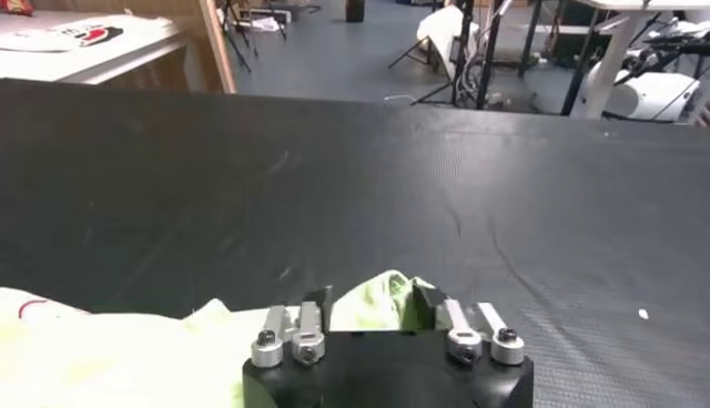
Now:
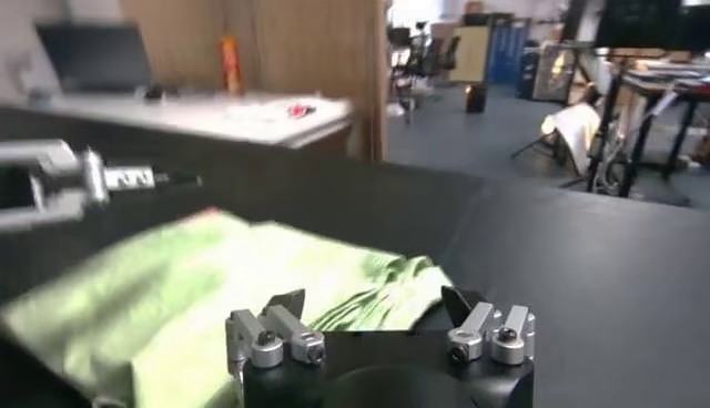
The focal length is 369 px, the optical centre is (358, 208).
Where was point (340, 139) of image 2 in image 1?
[174, 65]
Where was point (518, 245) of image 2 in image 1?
[294, 171]
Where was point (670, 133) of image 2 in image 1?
[524, 32]
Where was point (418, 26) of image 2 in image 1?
out of view
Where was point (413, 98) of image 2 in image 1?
[288, 9]
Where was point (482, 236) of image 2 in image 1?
[259, 167]
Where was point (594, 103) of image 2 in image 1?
[460, 5]
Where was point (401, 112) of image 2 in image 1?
[276, 27]
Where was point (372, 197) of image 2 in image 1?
[152, 137]
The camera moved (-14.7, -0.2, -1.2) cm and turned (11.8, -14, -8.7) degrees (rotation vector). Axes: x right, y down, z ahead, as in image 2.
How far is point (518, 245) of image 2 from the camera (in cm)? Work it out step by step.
In image 1: (294, 171)
Lens distortion: small
With the camera's turn undone = (294, 171) rotated by (-11.8, 14, 8.7) degrees = (385, 245)
Shift in x = 385 - 518 = -133 px
Pixels from centre = 385 - 358 = 27 px
Depth = (focal length * move right - pixels from centre * move ahead) / shift = (369 * (-14.7) - 27 * (-1.2)) / (-133) = (-5424.3 - (-32.4)) / (-133) = -5391.9 / (-133) = 40.5 cm
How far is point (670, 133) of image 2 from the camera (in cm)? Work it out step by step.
In image 1: (524, 32)
Lens distortion: small
With the camera's turn undone = (524, 32) rotated by (-11.8, 14, 8.7) degrees = (653, 134)
Shift in x = 653 - 670 = -17 px
Pixels from centre = 653 - 358 = 295 px
Depth = (focal length * move right - pixels from centre * move ahead) / shift = (369 * (-14.7) - 295 * (-1.2)) / (-17) = (-5424.3 - (-354)) / (-17) = -5070.3 / (-17) = 298.3 cm
